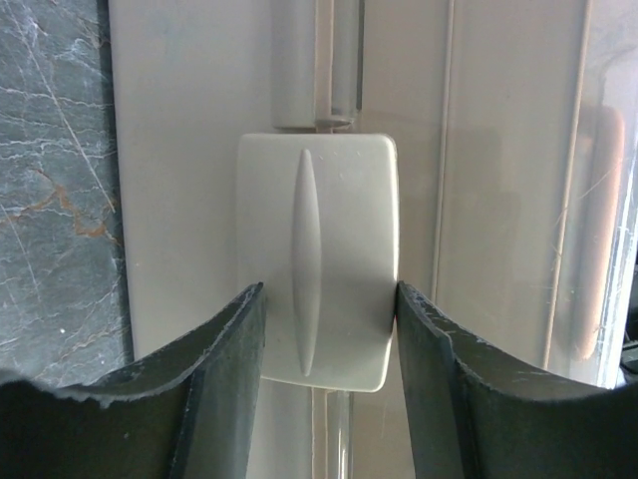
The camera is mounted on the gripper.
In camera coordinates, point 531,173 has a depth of 145 mm.
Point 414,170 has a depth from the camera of 155 mm.
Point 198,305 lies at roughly 190 mm from the camera.
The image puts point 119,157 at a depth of 196 mm.
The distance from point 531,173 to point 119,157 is 170 mm.
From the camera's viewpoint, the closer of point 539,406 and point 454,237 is point 539,406.
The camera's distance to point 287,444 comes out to 174 mm.
